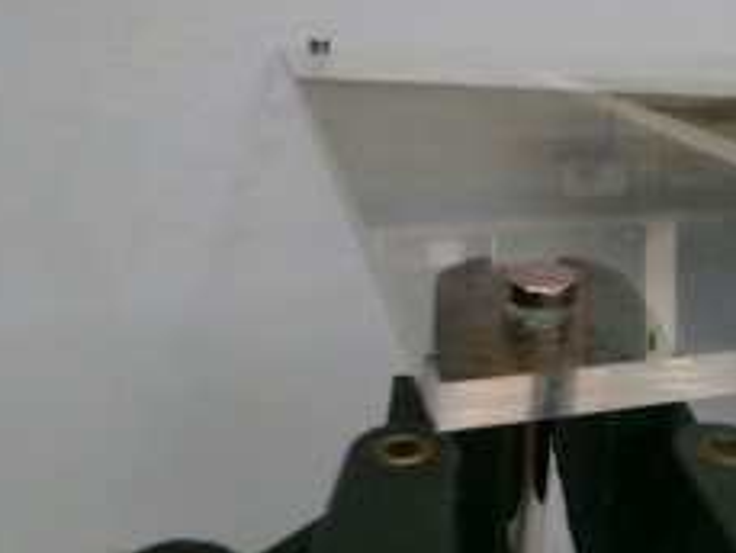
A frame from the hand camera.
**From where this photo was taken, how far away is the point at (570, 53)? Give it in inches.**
Its depth is about 12.2 inches.

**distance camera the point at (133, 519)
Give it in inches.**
The depth is 5.5 inches.

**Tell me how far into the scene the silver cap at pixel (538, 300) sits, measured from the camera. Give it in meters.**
Close to 0.084 meters.

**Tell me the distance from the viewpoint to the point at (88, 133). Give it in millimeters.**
238 millimeters, roughly.

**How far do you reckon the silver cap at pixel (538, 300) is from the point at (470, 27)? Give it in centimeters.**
Approximately 26.5 centimeters.

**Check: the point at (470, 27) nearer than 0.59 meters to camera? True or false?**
True.

